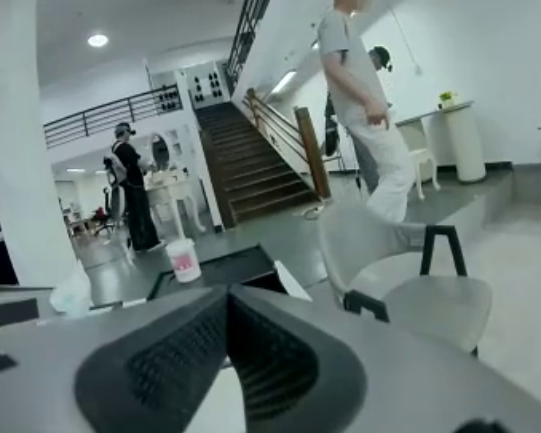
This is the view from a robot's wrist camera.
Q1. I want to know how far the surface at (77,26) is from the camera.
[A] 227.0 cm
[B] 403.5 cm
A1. [B]

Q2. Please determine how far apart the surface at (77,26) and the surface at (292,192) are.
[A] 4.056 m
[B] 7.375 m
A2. [B]

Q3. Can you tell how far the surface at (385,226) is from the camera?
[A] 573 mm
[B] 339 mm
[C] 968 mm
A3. [C]

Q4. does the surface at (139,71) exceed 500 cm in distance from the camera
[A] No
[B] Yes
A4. [B]

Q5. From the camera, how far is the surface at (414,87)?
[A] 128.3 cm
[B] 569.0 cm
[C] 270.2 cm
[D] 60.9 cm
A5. [C]

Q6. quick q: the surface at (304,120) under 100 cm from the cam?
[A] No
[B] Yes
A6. [A]

